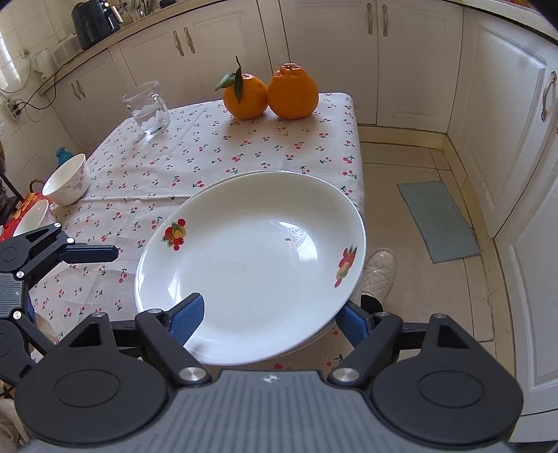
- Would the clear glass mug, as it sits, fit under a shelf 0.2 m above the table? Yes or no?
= yes
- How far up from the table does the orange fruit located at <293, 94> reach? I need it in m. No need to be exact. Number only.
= 0.08
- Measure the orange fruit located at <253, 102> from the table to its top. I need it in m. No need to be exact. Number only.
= 0.07
